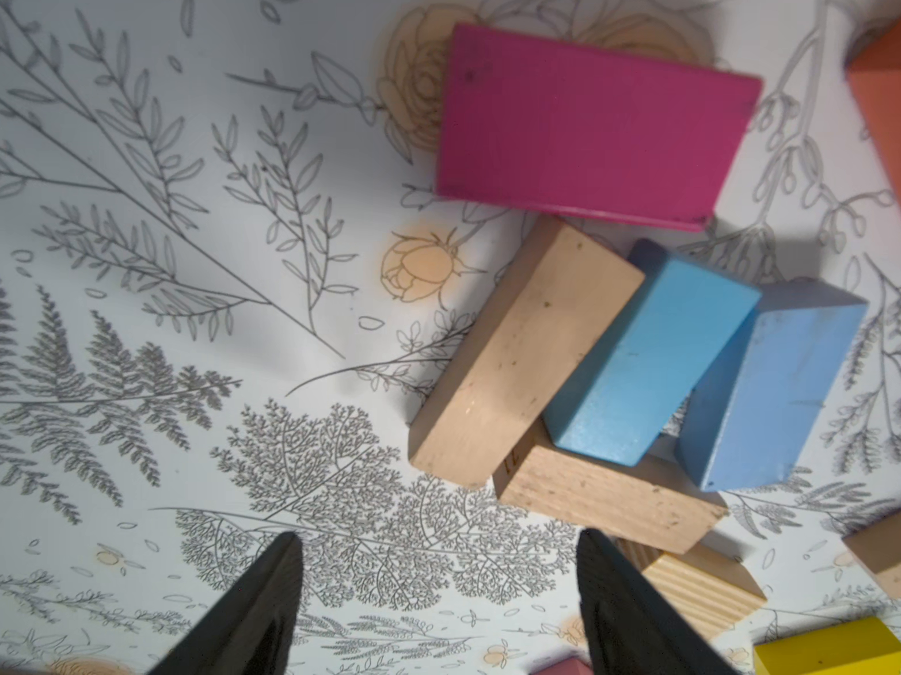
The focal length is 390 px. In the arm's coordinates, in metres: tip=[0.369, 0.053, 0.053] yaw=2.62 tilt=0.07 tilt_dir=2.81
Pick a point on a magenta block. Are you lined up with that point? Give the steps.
Magenta block: pixel (595, 128)
Where the gripper would land: (428, 474)
Offset right in the image ≈ 0.033 m
Offset up in the image ≈ 0.087 m
Image right, in the arm's axes = (cos(yaw), sin(yaw)) = (cos(2.62), sin(2.62)) = (-0.867, 0.498)
Image up, in the arm's axes = (-sin(yaw), cos(yaw)) = (-0.498, -0.867)
Move = offset right × image right + offset up × image up = 0.033 × (-0.867, 0.498) + 0.087 × (-0.498, -0.867) = (-0.072, -0.059) m
Goal = tip + move = (0.369, 0.053) + (-0.072, -0.059) = (0.297, -0.006) m
Distance to move = √((-0.072)² + (-0.059)²) = 0.093 m
Lined up (within 0.02 m)? 0.093 ≥ 0.02, so no
